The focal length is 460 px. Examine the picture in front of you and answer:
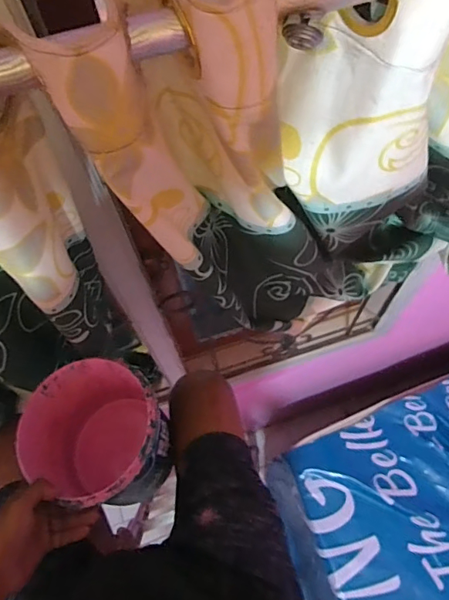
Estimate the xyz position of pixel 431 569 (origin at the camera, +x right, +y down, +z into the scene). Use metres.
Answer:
(0.662, 0.859, 1.535)

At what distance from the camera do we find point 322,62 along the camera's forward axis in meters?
0.333

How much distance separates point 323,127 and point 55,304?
28.8 cm

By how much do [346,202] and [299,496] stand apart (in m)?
1.498

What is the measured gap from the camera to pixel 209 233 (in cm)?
50.3

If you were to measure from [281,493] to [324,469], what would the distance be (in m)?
0.256

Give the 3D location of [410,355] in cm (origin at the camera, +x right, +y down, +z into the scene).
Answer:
(88.6, 26.2, 223.6)

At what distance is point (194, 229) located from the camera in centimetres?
44.9

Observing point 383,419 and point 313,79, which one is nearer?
point 313,79

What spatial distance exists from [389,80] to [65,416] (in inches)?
21.66

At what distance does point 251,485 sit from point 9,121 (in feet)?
1.578

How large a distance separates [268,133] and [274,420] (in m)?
2.173

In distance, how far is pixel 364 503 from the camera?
5.249 ft

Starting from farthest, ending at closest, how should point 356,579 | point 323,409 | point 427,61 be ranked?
point 323,409
point 356,579
point 427,61

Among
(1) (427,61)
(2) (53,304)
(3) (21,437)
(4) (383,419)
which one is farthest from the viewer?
(4) (383,419)

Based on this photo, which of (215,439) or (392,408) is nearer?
(215,439)

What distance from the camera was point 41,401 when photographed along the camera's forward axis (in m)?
0.581

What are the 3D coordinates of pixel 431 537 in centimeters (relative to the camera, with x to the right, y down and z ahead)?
(67.2, 76.7, 155.4)

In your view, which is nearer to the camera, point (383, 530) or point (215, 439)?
point (215, 439)

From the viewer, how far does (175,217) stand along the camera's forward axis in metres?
0.392

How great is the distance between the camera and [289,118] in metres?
0.377

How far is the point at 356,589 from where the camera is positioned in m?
1.510

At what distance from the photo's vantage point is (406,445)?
166.0 centimetres
